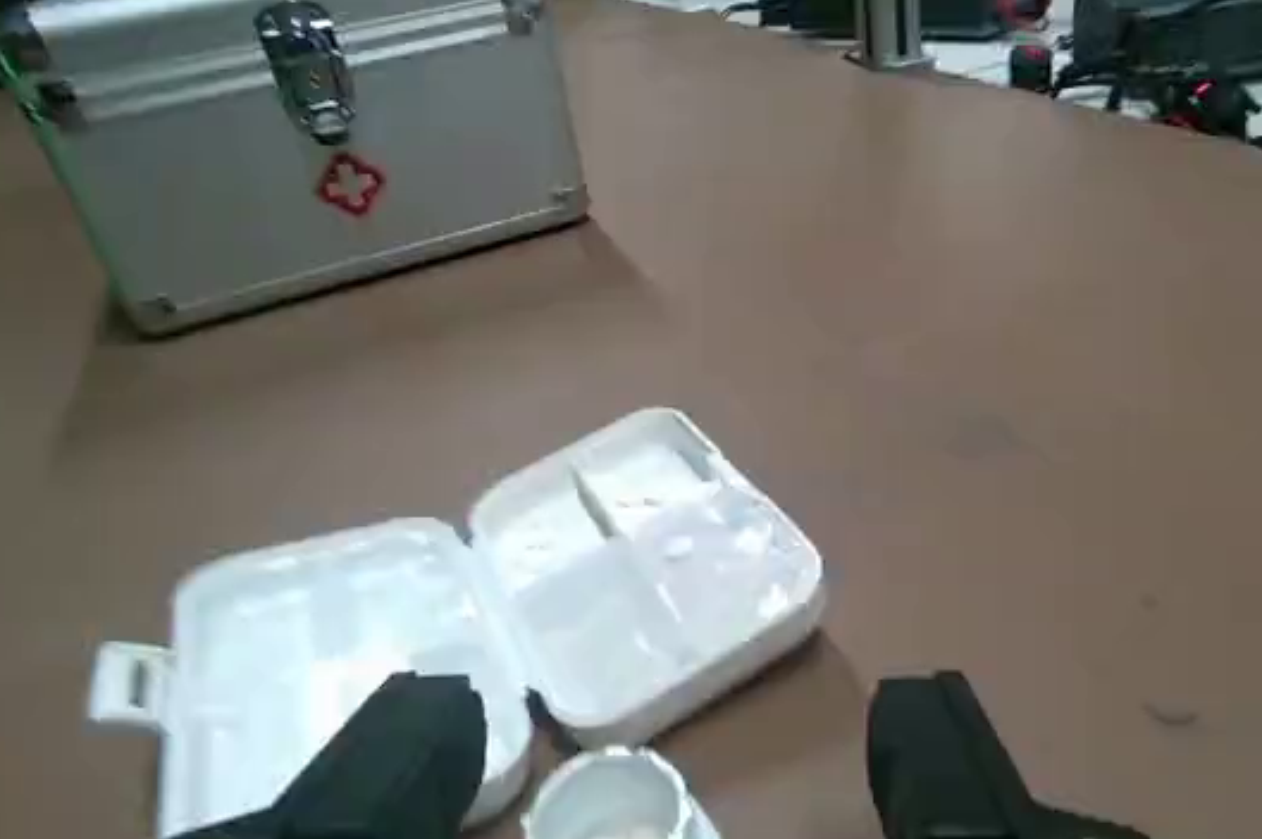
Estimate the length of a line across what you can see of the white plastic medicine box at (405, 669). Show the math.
Physical size ≈ 15.3 cm
Edges: (163, 755), (800, 531)
Apparent size = √((800 − 163)² + (755 − 531)²) = 675 px
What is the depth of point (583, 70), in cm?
95.6
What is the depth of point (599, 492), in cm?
28.2
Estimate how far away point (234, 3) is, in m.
0.424
